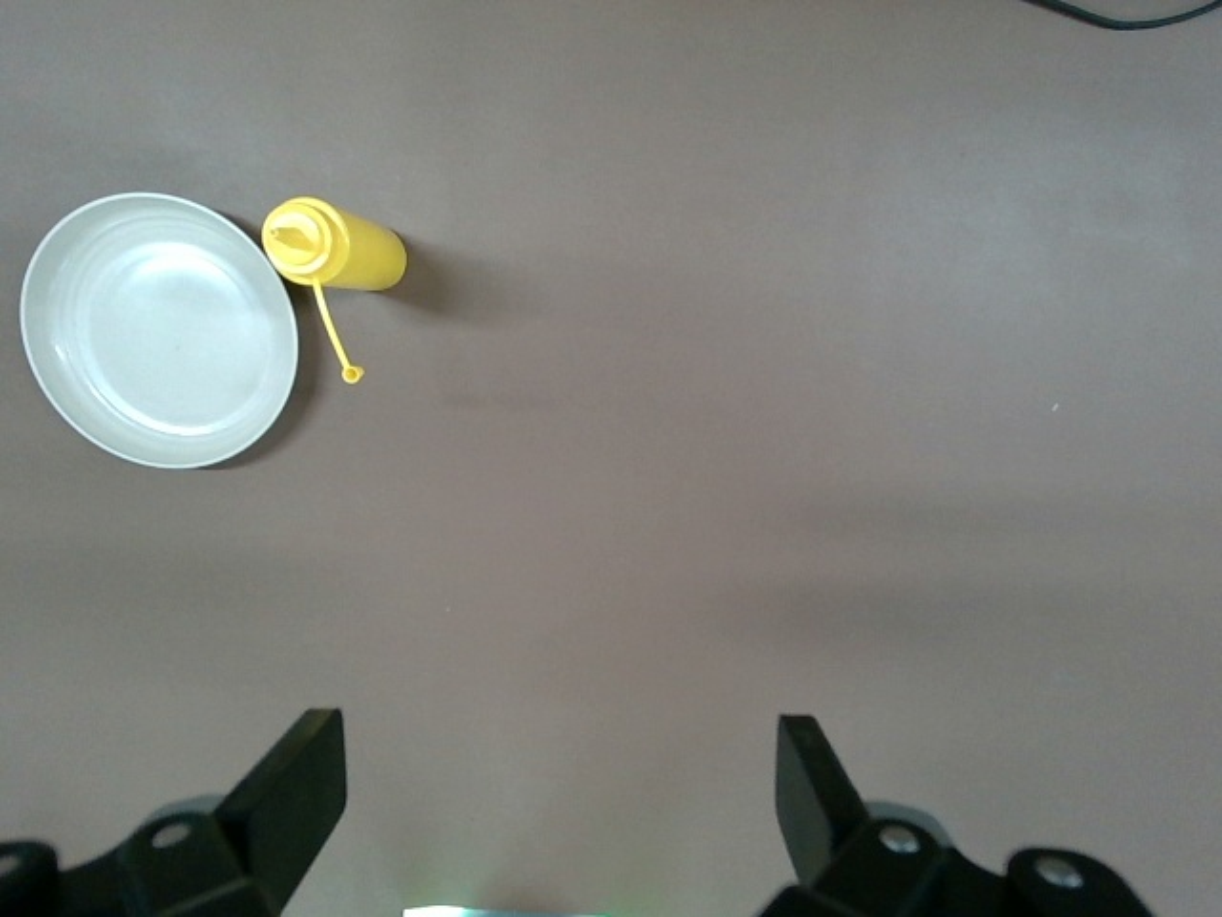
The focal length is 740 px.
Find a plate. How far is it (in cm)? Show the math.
Pixel: (159, 329)
Edge pixels: (21, 330), (294, 330)
Apparent span = 294 - 21 = 273 px
Actual span: about 19.7 cm
Depth = focal length * actual span / apparent span = 740 * 19.7 / 273 = 53.4 cm
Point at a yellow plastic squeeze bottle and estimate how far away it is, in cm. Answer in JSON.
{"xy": [319, 247], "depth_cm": 40.6}
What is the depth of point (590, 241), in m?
0.55
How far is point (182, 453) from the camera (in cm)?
56.2
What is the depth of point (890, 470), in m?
0.59
